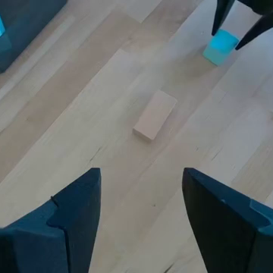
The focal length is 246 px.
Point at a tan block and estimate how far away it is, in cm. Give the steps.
Location: (154, 115)
Opposite edges: (142, 135), (168, 94)
Size in pixels = sqrt((168 - 142)**2 + (135 - 94)**2) = 49 px
True size ~ 6.5 cm
Depth = focal length * true size / size in pixels = 246 * 6.5 / 49 = 32.6 cm
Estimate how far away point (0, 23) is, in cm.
34.7
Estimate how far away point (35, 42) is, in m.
0.366
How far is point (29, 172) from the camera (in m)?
0.335
